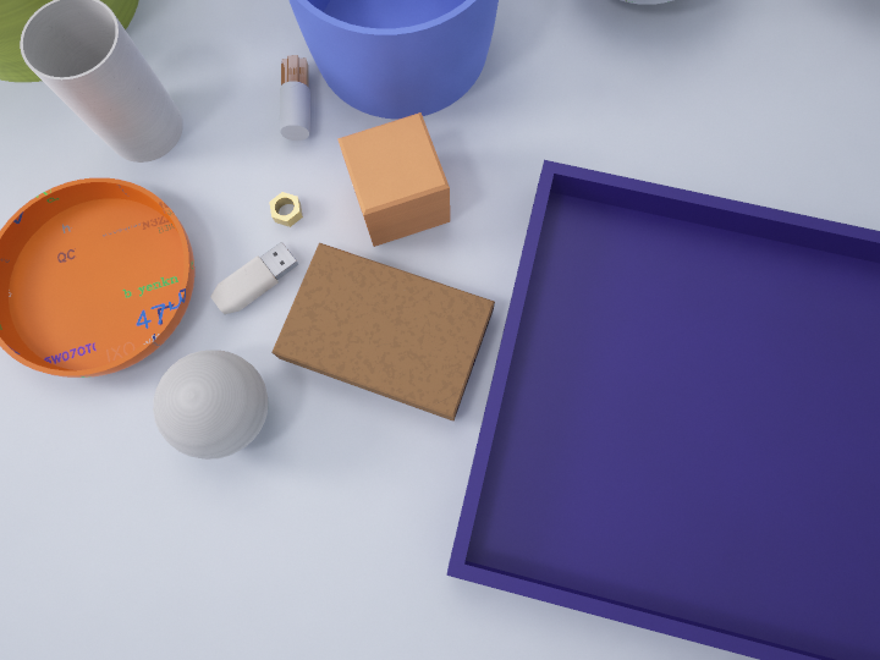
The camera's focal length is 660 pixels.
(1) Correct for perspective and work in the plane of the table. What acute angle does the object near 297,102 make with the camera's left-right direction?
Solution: about 87°
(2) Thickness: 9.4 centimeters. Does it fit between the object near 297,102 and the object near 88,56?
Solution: no
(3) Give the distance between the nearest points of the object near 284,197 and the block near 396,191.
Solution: about 2.5 centimeters
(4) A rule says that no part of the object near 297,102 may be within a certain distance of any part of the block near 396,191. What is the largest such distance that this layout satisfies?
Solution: about 2.8 centimeters
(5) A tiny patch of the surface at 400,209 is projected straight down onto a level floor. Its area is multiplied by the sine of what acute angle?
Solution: about 1°
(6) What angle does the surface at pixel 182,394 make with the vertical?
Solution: about 81°
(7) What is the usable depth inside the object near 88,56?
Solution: about 5.6 centimeters
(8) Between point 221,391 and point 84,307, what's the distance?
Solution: about 9.6 centimeters
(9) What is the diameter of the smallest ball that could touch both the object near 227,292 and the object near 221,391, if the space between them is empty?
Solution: about 2.4 centimeters
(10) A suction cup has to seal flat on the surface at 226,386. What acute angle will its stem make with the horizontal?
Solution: about 55°
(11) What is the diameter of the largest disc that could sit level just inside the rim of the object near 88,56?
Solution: about 3.6 centimeters
